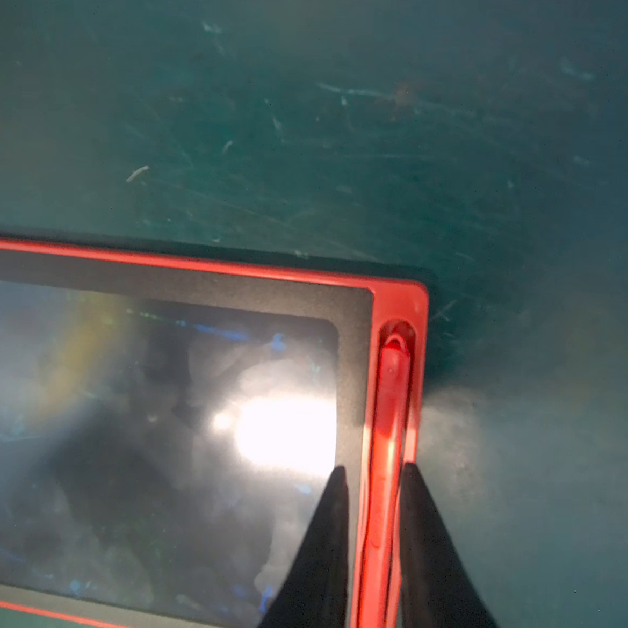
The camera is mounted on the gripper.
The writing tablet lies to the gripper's left.
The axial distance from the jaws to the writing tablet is 3.1 centimetres.
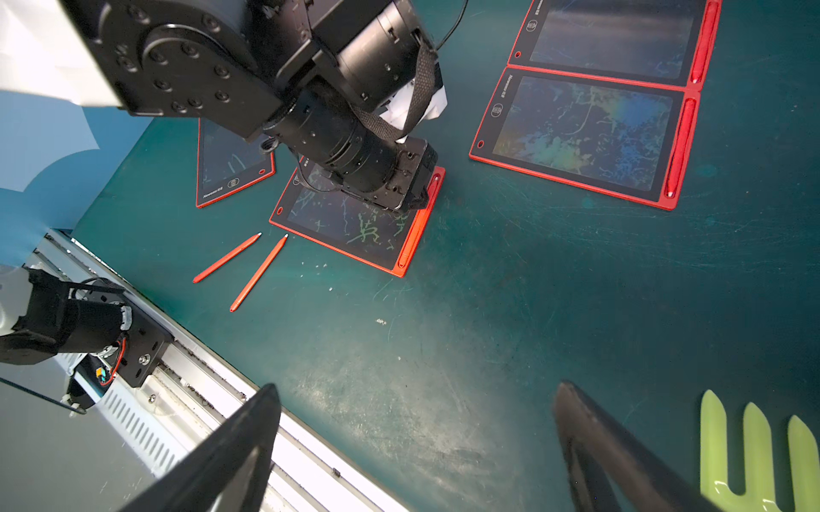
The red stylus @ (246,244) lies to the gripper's left.
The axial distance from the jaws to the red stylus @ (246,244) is 30.7 centimetres.
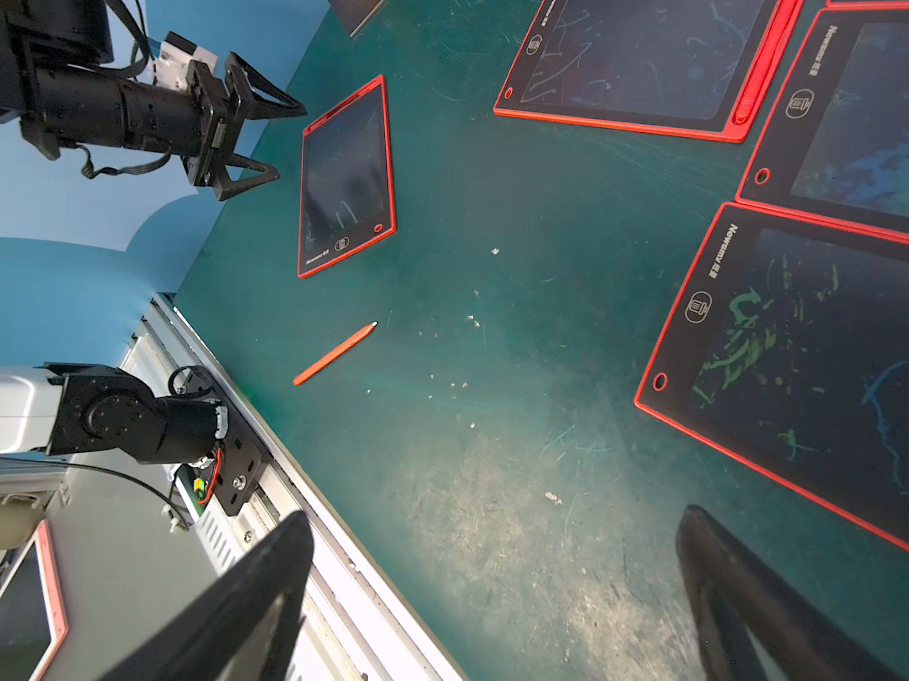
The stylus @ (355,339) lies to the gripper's left.
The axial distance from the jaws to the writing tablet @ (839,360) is 12.5 centimetres.
